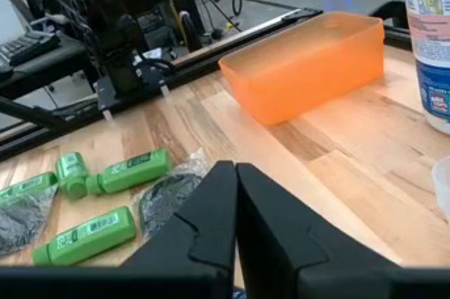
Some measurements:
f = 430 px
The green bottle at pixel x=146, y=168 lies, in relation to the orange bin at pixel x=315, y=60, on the left side of it in the image.
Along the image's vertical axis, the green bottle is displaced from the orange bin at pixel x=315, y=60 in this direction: down.
